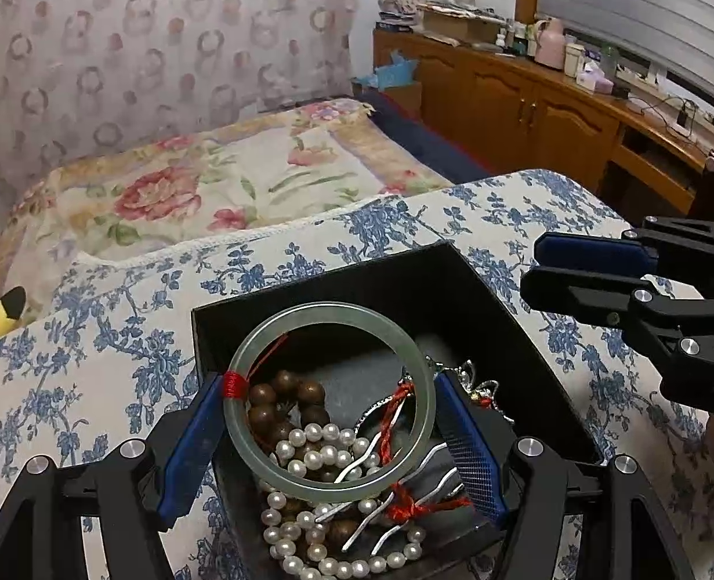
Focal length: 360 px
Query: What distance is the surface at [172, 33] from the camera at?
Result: 124.3 cm.
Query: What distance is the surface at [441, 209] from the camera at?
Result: 29.5 cm.
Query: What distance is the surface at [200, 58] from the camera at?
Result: 141.1 cm.
